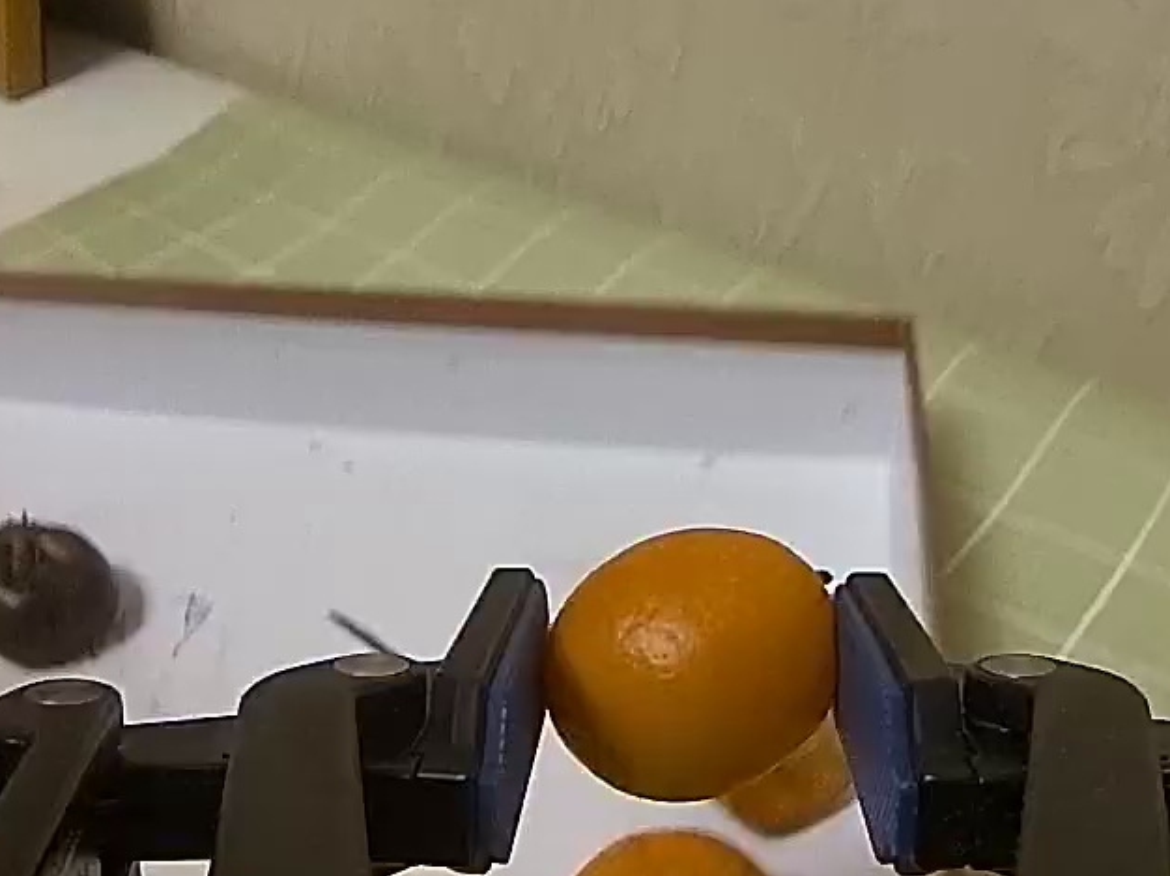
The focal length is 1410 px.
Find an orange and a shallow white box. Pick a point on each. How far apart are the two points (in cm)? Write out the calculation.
Orange: pixel (698, 654), depth ~ 12.8 cm
Shallow white box: pixel (273, 460), depth ~ 37.4 cm
Offset across the image ~ 11.6 cm
Depth offset = 37.4 - 12.8 = 24.6 cm
Total distance = sqrt(offset across the image**2 + depth offset**2) = sqrt(11.6**2 + 24.6**2) = 27.2 cm
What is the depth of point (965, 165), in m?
0.435
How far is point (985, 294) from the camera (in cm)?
44.9
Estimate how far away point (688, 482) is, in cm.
36.7
